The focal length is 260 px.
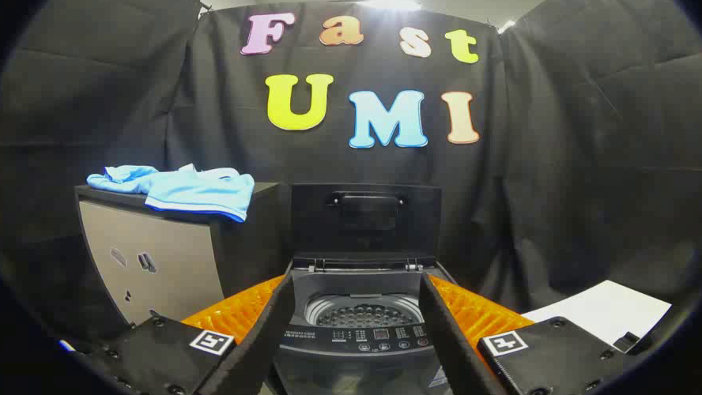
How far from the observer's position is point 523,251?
0.92 m

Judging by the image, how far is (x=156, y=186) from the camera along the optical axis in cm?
30.0

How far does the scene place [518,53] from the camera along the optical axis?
0.91 meters

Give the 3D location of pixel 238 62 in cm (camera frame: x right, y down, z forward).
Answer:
(-56.4, -73.5, 101.2)

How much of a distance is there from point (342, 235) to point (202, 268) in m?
0.34

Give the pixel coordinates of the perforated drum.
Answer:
(364, 314)

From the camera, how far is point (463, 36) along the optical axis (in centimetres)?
105.2

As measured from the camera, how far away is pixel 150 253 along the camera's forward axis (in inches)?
13.08

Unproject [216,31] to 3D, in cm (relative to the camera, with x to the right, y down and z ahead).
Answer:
(-74.1, -97.9, 95.6)

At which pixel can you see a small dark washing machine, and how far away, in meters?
(357,348), 0.358 meters

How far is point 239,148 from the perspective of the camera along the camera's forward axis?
106.6 centimetres

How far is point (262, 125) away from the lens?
1.07m

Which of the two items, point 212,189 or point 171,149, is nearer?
point 212,189

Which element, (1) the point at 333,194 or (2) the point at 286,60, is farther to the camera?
(2) the point at 286,60

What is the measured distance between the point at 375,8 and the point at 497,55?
737 millimetres

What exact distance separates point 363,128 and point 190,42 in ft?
3.59

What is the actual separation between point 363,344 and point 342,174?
83.9 cm

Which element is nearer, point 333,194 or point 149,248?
point 149,248

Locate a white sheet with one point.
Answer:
(606, 309)

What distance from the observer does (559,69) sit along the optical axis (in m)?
0.69

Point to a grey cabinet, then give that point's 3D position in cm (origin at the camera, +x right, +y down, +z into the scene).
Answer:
(156, 257), at (-32.8, 12.5, 33.3)
